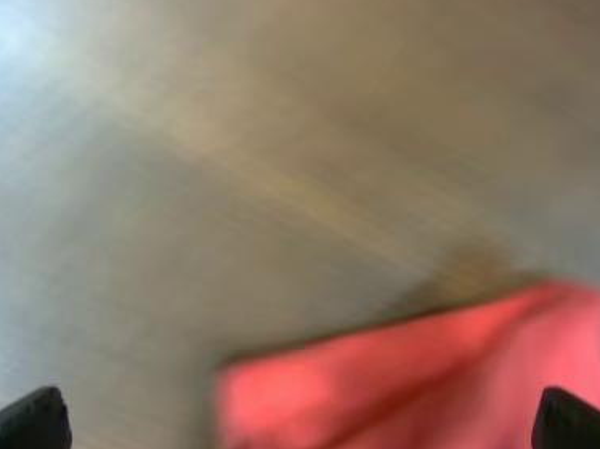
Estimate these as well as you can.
How much lateral travel brings the tool tip in line with the red cloth near (377,419) (cm)? Roughly is fine. Just the number. Positive means left. Answer: -3
What depth would a depth sensor at the camera report for the red cloth near (377,419) (cm)? Roughly is fine. Just the number. Answer: 24
